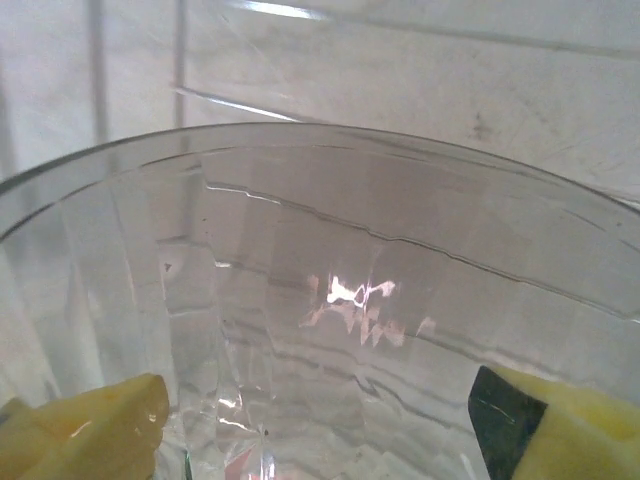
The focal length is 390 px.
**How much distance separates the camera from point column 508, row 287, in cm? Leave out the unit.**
14.1

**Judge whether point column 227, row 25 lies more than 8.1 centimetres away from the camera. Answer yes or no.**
yes

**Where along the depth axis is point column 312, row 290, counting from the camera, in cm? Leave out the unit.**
17.4

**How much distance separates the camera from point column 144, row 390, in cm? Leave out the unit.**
7.6

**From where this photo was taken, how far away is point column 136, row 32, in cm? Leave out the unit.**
16.5

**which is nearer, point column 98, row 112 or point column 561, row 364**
point column 561, row 364

